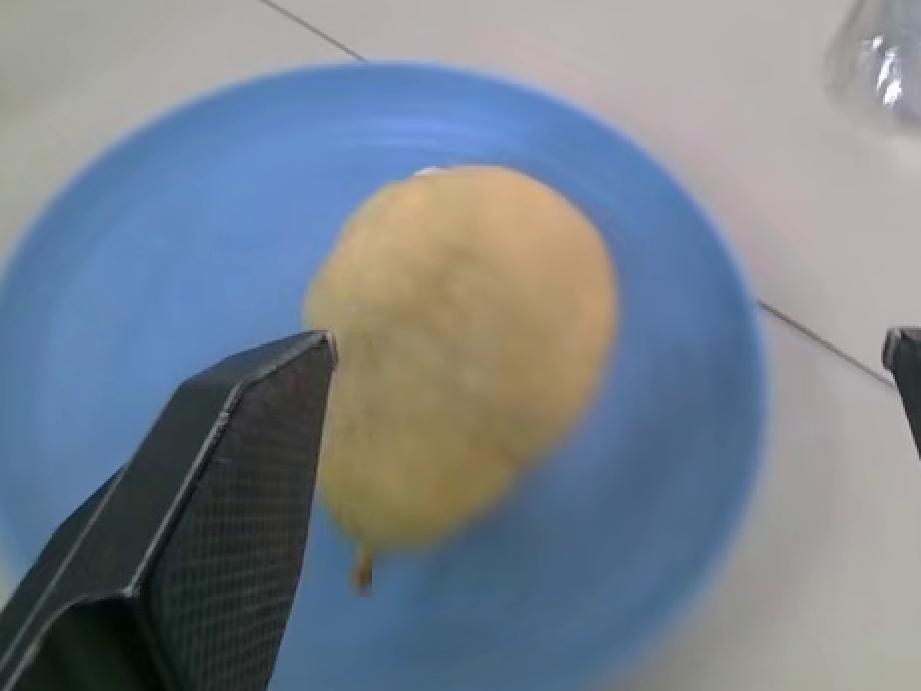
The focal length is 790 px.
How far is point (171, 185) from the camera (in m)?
0.233
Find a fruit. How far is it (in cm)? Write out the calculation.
Position in the image: (461, 341)
Endpoints: (448, 170), (478, 513)
Size in the image = sqrt((478 - 448)^2 + (513 - 170)^2) = 344 px
Physical size: about 7.9 cm
Depth = focal length * physical size / size in the image = 790 * 7.9 / 344 = 18.1 cm
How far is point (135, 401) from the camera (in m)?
0.192
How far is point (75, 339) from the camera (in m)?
0.199
